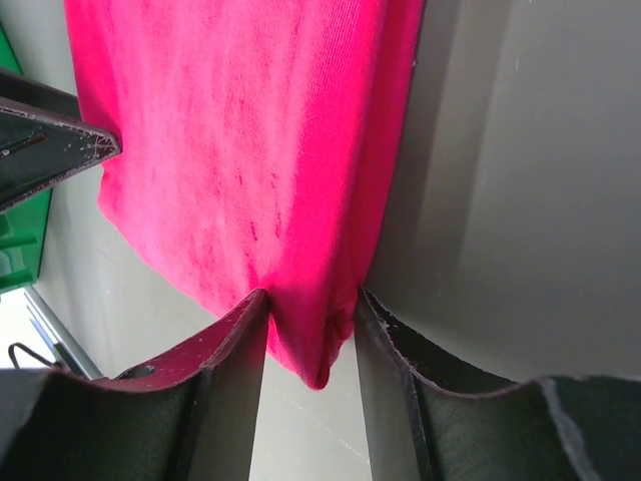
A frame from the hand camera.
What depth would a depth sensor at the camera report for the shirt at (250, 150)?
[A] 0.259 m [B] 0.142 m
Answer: B
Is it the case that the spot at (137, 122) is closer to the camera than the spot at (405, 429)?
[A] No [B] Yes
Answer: A
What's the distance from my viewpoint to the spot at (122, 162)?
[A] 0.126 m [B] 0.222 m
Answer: B
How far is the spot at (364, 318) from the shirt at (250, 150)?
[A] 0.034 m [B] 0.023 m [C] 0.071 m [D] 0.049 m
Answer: C
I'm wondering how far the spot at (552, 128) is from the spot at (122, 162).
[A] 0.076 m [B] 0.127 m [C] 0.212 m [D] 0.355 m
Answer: C
